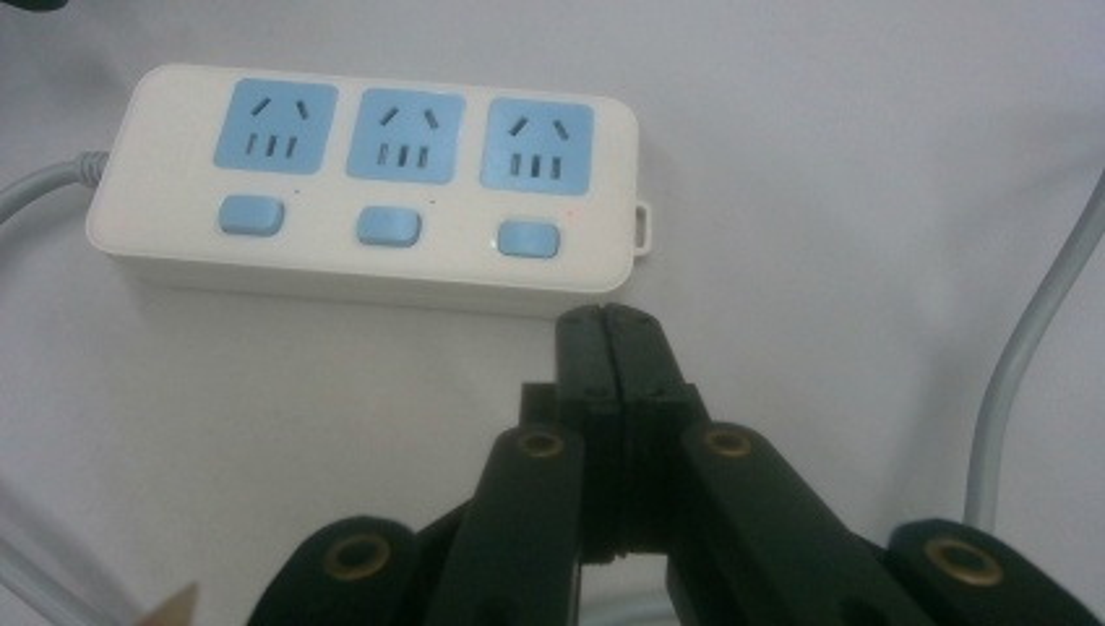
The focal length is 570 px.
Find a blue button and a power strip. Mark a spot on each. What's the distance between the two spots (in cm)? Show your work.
Blue button: pixel (251, 215), depth ≈ 16.7 cm
Power strip: pixel (389, 191), depth ≈ 17.4 cm
Difference in the image plane ≈ 4.0 cm
Depth difference = 17.4 - 16.7 = 0.7 cm
Straight-line distance = √(difference in the image plane² + depth difference²) = √(4.0² + 0.7²) = 4.1 cm
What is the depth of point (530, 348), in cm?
19.0
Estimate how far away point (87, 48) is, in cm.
22.4
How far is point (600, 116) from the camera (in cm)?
18.6
